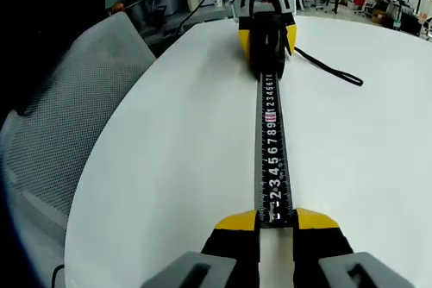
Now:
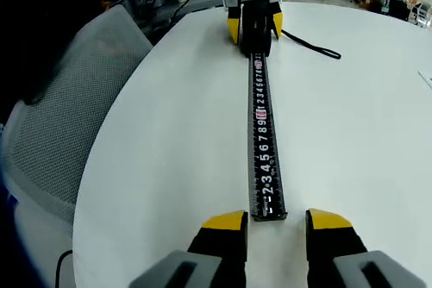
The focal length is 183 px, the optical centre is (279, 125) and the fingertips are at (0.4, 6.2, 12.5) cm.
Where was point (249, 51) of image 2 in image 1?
[259, 71]
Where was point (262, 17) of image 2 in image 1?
[274, 31]
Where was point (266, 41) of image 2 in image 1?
[279, 61]
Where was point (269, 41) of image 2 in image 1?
[282, 61]
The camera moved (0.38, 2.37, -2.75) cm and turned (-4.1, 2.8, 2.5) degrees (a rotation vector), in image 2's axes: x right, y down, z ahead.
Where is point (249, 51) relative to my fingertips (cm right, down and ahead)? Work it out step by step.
In image 1: (259, 71)
Lens distortion: small
Corrected for the turn = (259, 71) rotated by (4.1, -2.8, -2.5) degrees = (247, 57)
Parallax in y = 57 - 51 = 6 px, too small to triangulate
Estimated depth ≈ 26.5 cm
Right of the camera ≈ -4.6 cm
Down from the camera ≈ -11.5 cm
Offset = (right, down, depth) - fingertips = (-4.6, -11.5, 26.5) - (0.4, 6.2, 12.5) = (-5.0, -17.7, 14.0) cm
Would closing now pinch that exact spot? no
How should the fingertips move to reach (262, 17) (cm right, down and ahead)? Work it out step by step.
In image 1: (274, 31)
Lens distortion: too large to triangulate
Estimated depth ≈ 23.5 cm
Right of the camera ≈ -2.4 cm
Down from the camera ≈ -15.8 cm
Offset = (right, down, depth) - fingertips = (-2.4, -15.8, 23.5) - (0.4, 6.2, 12.5) = (-2.8, -22.0, 11.0) cm
Would closing now pinch that exact spot? no
